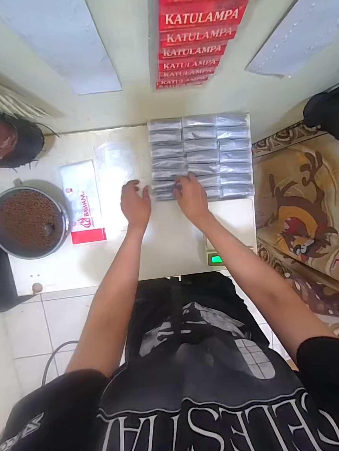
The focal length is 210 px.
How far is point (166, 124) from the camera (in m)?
0.60
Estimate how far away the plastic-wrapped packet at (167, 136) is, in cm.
61.1
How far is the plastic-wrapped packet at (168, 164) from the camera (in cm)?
62.8
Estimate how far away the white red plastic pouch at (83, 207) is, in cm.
65.1
